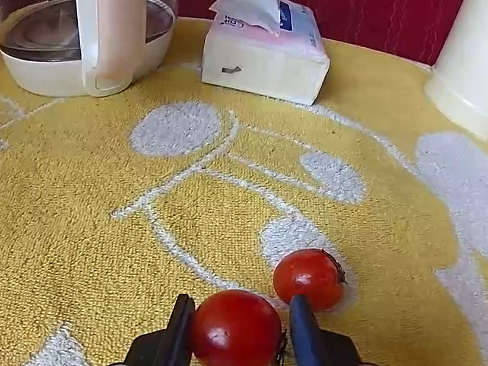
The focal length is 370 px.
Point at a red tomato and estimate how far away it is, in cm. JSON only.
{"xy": [234, 329], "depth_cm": 10.3}
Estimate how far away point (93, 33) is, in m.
0.19
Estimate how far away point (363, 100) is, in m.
0.30
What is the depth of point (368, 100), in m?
0.31
